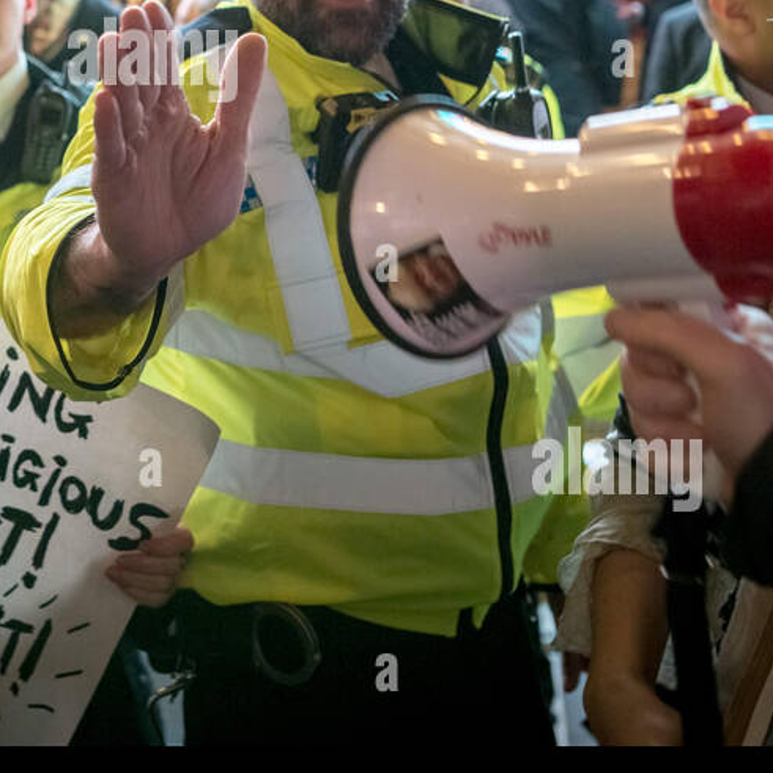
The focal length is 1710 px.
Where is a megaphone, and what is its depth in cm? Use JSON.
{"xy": [580, 216], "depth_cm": 106.9}
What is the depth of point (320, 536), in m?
1.449
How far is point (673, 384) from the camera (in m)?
1.115
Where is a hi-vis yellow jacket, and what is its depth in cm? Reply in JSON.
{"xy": [318, 375], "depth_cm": 144.0}
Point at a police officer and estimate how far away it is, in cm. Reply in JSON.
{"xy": [262, 301], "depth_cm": 143.3}
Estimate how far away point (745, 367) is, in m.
1.081
